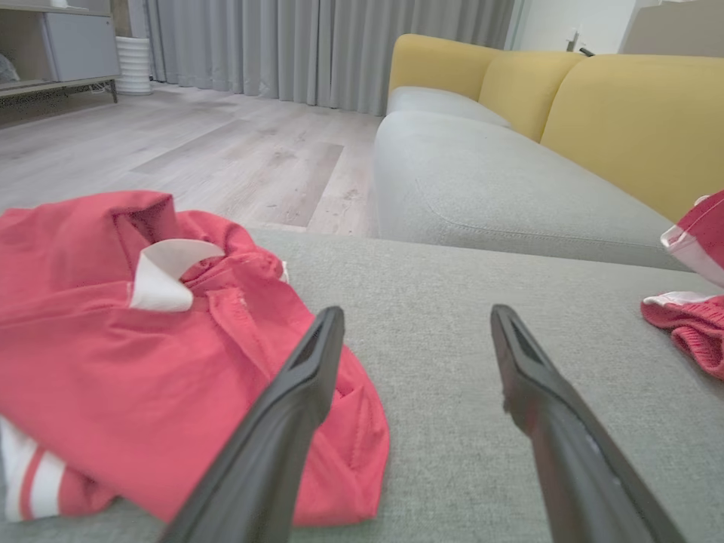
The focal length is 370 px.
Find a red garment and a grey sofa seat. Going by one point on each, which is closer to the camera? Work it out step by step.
Red garment: at (128, 383), depth ≈ 15.1 cm
Grey sofa seat: at (477, 189), depth ≈ 64.4 cm
Depths: 15.1 < 64.4
Closer to the camera: red garment
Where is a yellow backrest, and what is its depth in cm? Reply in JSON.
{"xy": [684, 125], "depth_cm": 81.3}
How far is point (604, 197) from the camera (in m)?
0.735
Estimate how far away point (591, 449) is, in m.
0.063
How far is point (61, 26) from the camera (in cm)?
170.2
